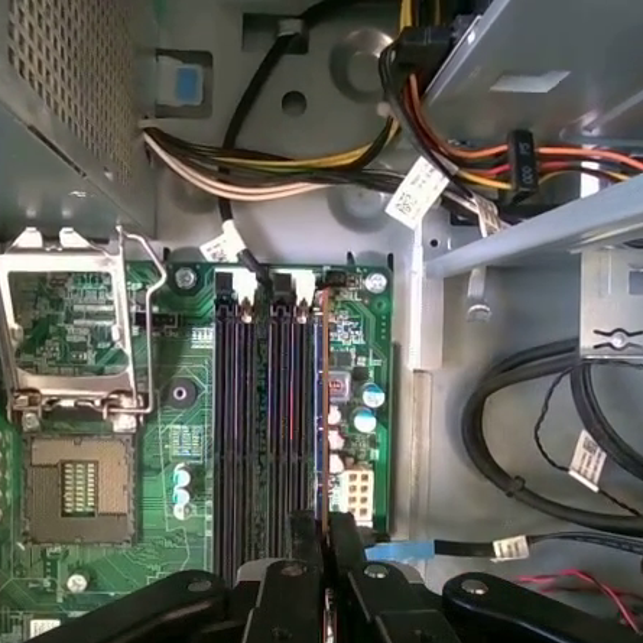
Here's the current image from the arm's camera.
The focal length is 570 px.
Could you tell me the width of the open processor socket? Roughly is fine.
4 cm
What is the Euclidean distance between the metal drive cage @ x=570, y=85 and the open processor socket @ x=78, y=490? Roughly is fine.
21 cm
